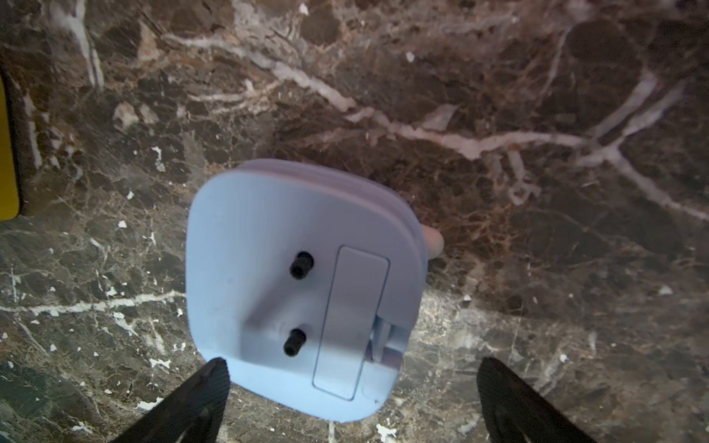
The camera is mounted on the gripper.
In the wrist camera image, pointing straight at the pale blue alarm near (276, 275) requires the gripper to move up.
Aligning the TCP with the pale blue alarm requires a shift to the left.
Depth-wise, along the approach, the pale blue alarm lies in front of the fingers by 0.3 inches.
